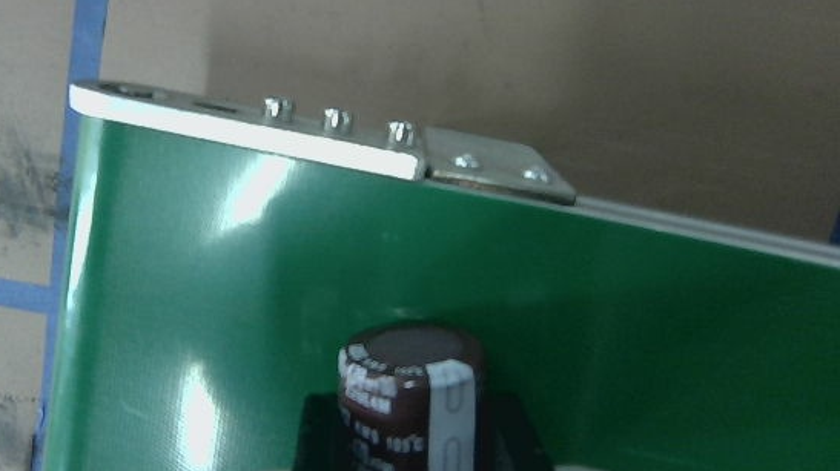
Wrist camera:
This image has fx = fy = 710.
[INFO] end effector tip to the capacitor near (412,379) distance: 3.0 centimeters.
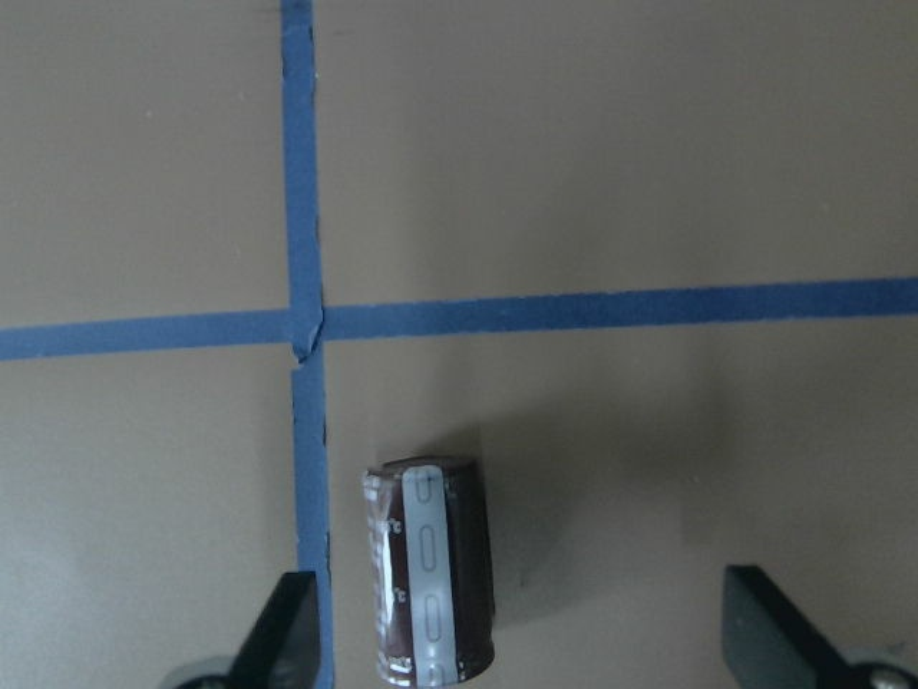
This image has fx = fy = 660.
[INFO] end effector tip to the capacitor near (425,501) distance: 3.0 centimeters.
